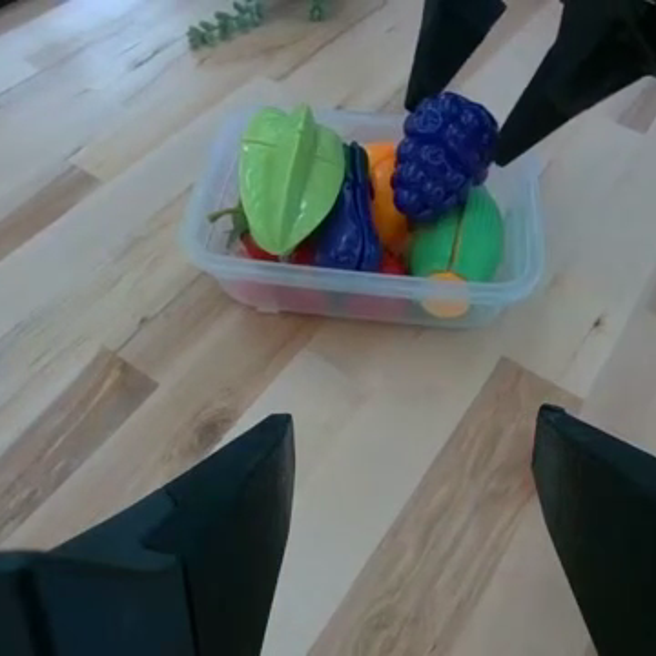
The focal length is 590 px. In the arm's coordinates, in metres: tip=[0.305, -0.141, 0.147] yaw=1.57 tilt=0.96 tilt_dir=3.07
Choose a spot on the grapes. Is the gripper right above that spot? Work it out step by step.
Grapes: pixel (445, 150)
Where the gripper would land: (344, 602)
Gap right in the image ≈ 0.039 m
Gap up in the image ≈ 0.182 m
Image right, in the arm's axes = (cos(yaw), sin(yaw)) = (cos(1.57), sin(1.57)) = (0.001, 1.000)
Image up, in the arm's axes = (-sin(yaw), cos(yaw)) = (-1.000, 0.001)
Move = gap right × image right + gap up × image up = 0.039 × (0.001, 1.000) + 0.182 × (-1.000, 0.001) = (-0.182, 0.039) m
New position = tip + move = (0.305, -0.141) + (-0.182, 0.039) = (0.123, -0.102) m
Length of the move = √((-0.182)² + 0.039²) = 0.186 m
Lined up (within 0.02 m)? 0.186 ≥ 0.02, so no
